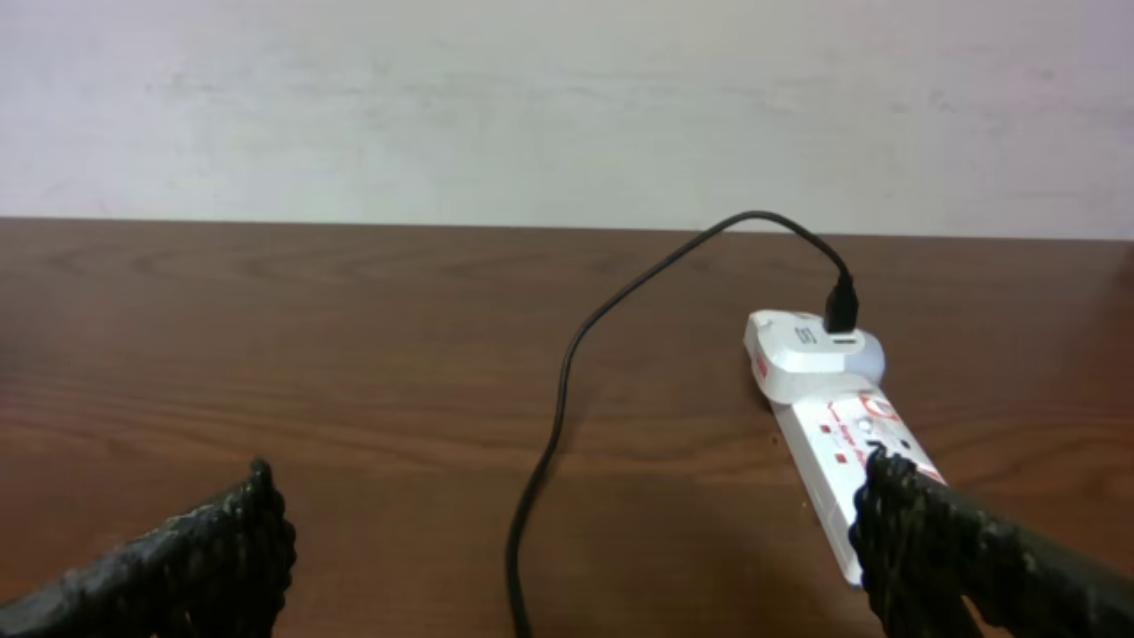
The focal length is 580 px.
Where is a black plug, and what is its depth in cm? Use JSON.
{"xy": [840, 318], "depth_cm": 33.5}
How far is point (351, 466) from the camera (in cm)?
32.5
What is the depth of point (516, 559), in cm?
27.4
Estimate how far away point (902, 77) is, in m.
0.53
